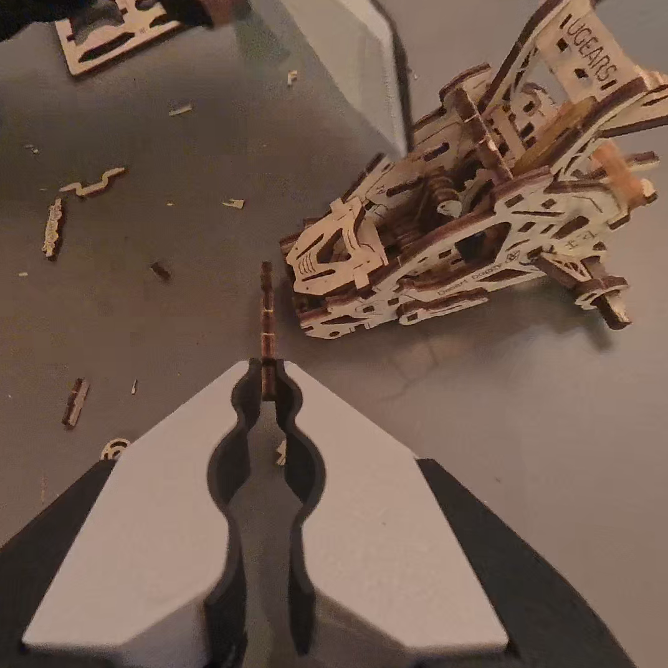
the point at (98, 246) depth: 22 centimetres.
the point at (279, 491) observed depth: 16 centimetres.
straight-line distance the point at (381, 635) to the point at (586, 588): 10 centimetres.
nearer the camera, the point at (381, 635) or the point at (586, 588): The point at (381, 635).
distance camera to the point at (184, 580): 6 centimetres.
estimated depth of the point at (292, 652): 13 centimetres.
